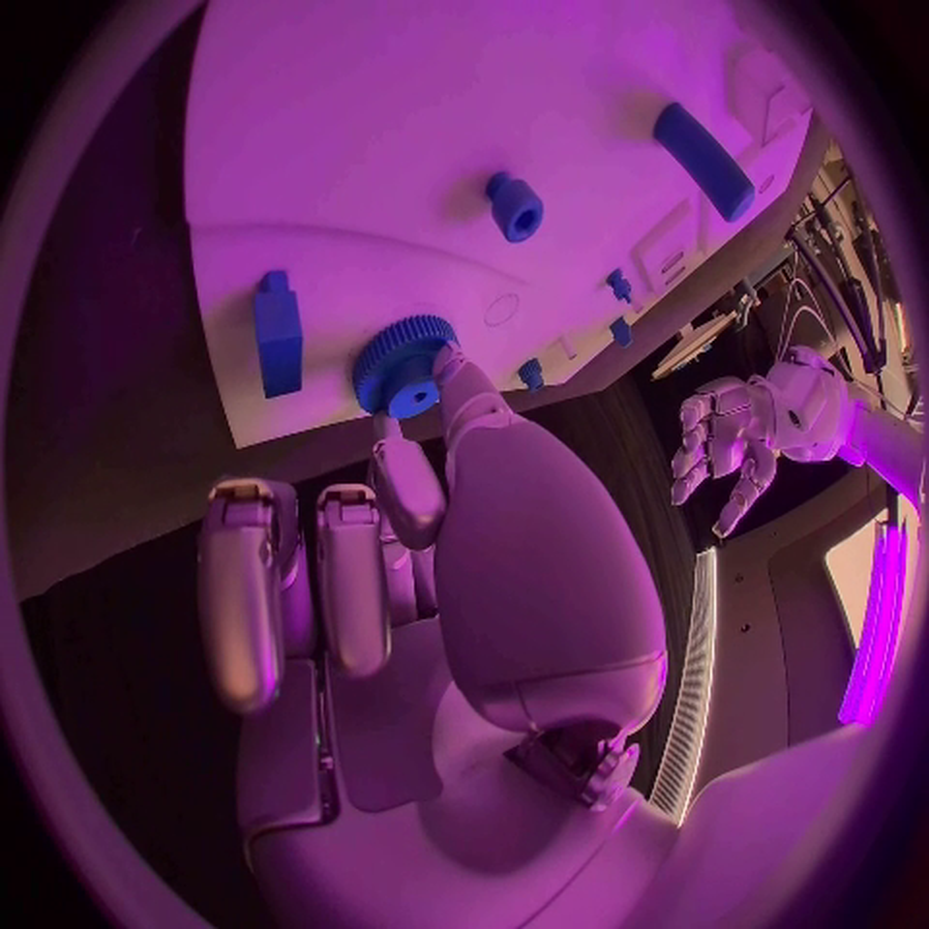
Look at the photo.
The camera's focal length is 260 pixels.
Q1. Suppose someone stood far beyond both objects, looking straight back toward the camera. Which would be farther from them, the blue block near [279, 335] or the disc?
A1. The blue block.

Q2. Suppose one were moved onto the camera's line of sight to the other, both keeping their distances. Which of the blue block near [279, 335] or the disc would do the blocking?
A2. The blue block.

